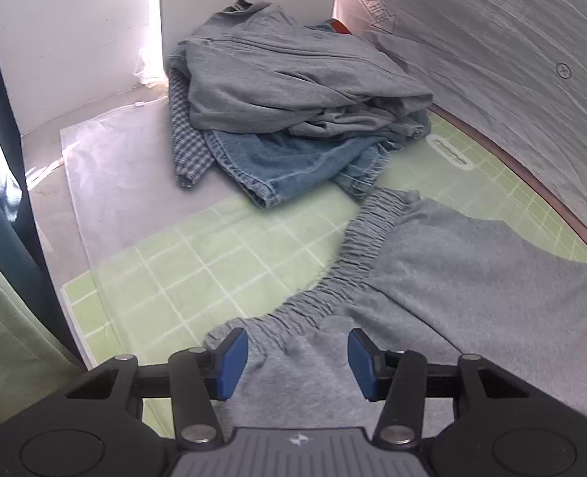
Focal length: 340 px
Between pixel (86, 346) and pixel (464, 307), the more distant from the lens is pixel (464, 307).
Along the optical axis, pixel (458, 129) is offset behind pixel (24, 392) by 0.357 metres.
Seen from the camera, of pixel (322, 31) and pixel (226, 29) the further one is pixel (322, 31).
In this image, the depth of pixel (429, 143) is roughly 0.521 metres.
Pixel (226, 29) and pixel (458, 129) sit about 0.469 metres from each other.
Pixel (464, 307) lies at a distance from pixel (24, 392) of about 0.451 metres.
